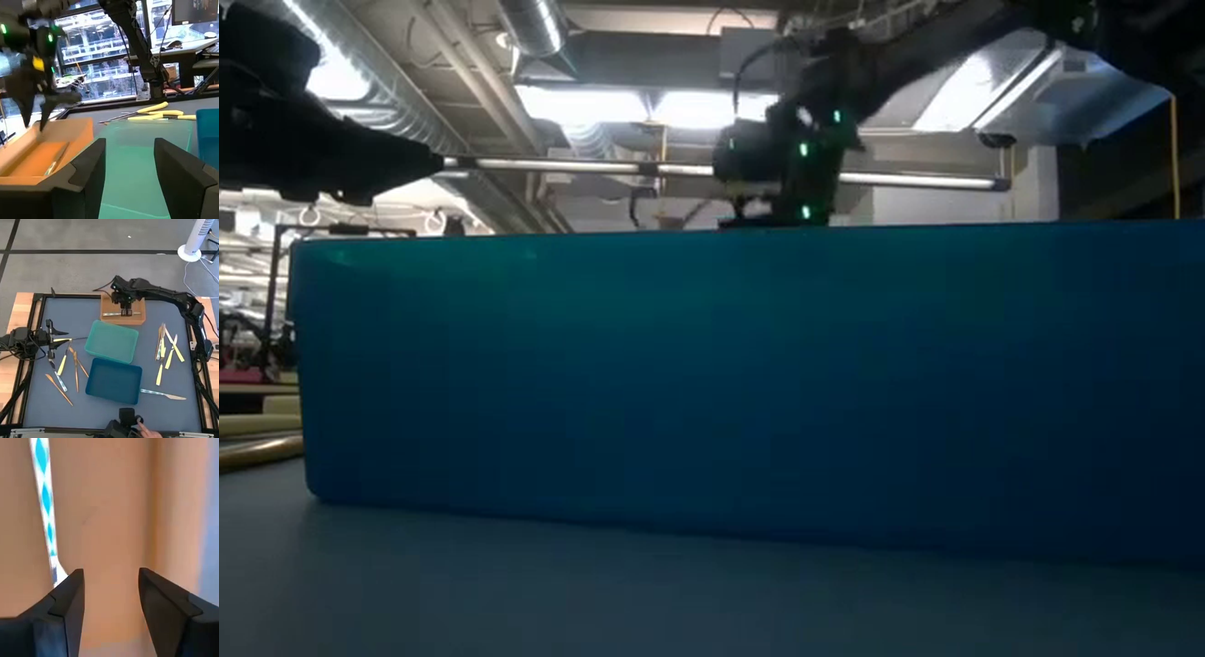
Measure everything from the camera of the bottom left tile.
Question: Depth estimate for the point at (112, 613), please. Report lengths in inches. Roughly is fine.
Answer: I'd say 9 inches.

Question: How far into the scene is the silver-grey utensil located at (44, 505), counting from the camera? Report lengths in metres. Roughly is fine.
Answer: Depth: 0.17 metres.

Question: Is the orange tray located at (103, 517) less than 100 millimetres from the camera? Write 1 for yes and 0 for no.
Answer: 0

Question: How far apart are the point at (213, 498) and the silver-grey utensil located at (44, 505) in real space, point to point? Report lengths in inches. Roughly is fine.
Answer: My estimate is 8 inches.

